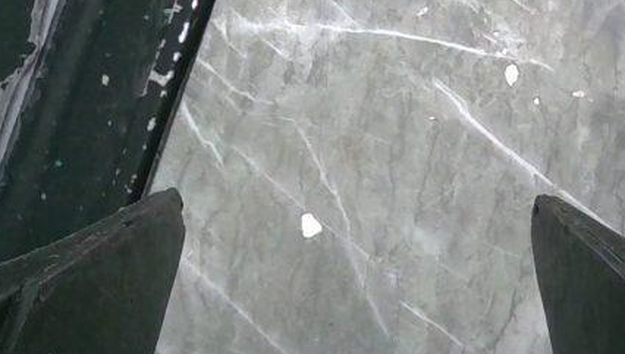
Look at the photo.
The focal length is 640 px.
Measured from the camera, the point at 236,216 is 28.2 cm away.
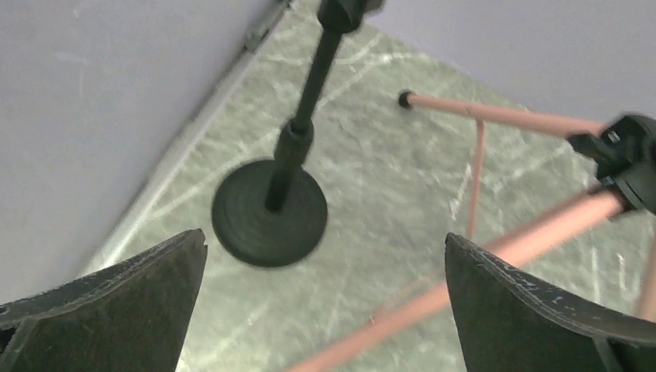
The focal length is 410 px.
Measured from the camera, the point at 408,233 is 43.1 cm away.
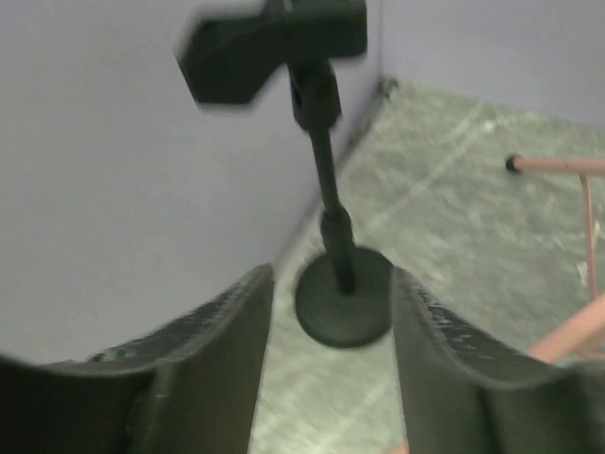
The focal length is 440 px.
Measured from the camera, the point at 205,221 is 34.9 cm away.
